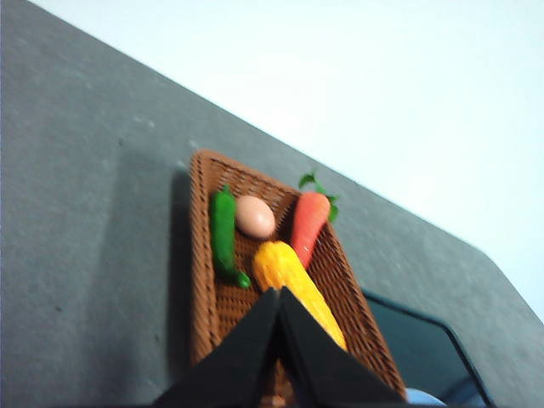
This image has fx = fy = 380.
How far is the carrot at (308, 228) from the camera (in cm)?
46.1
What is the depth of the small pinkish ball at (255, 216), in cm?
43.4
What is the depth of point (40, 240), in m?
0.300
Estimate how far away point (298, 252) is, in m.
0.437
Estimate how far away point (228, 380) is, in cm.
7.3
